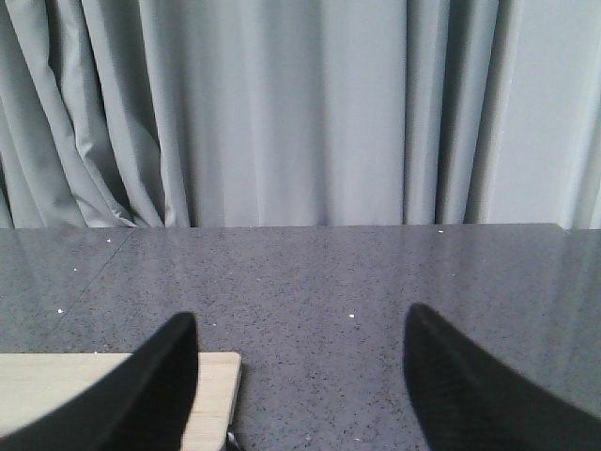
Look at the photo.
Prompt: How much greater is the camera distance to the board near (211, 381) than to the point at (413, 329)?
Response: about 29 cm

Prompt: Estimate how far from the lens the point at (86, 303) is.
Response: about 55 cm

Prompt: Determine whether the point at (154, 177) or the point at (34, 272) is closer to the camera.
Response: the point at (34, 272)

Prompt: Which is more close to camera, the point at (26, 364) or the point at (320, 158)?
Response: the point at (26, 364)

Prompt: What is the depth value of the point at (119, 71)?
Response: about 63 cm

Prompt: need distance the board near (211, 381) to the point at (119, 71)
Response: about 45 cm

